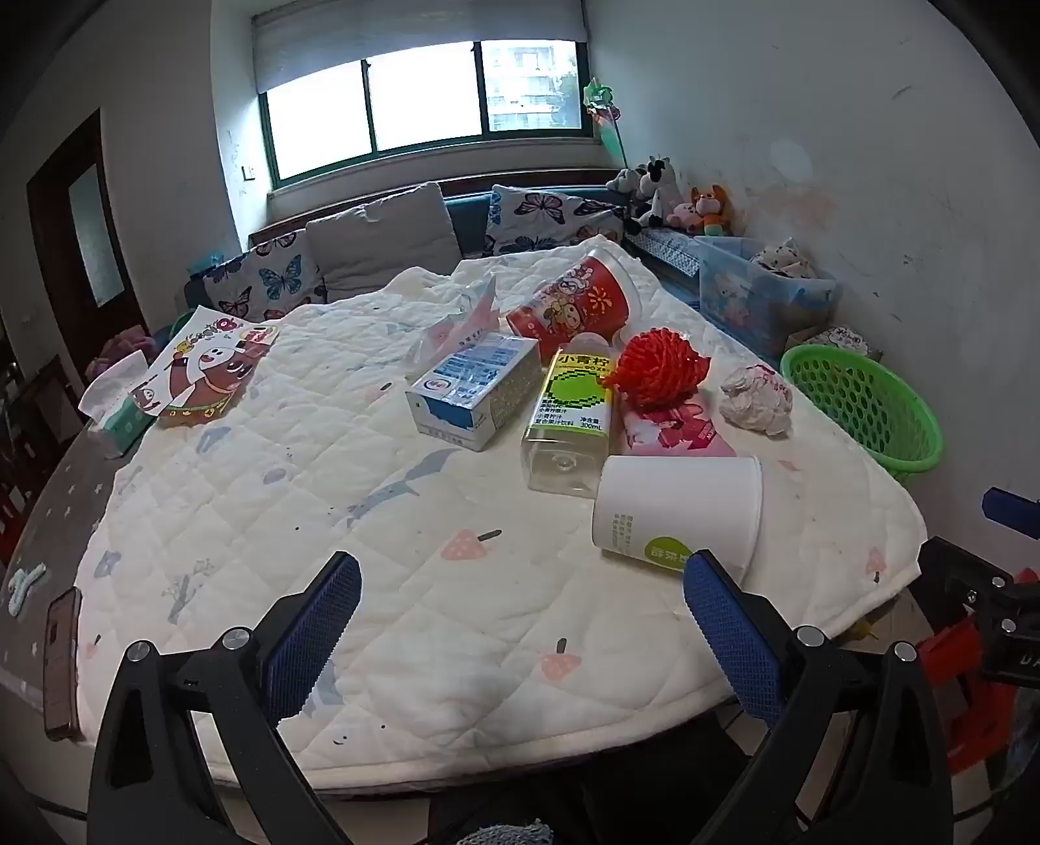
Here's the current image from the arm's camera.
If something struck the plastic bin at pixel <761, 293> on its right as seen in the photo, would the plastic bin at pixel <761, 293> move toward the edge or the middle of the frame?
the middle

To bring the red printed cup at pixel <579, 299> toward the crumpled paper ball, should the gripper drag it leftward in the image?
no

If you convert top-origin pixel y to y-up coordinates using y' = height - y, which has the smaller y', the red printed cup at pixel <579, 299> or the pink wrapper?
the pink wrapper

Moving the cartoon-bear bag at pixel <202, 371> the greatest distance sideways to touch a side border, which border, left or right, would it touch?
right

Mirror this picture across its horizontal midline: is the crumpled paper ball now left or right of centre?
right

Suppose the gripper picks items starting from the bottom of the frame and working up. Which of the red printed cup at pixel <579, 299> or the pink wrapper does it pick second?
the red printed cup

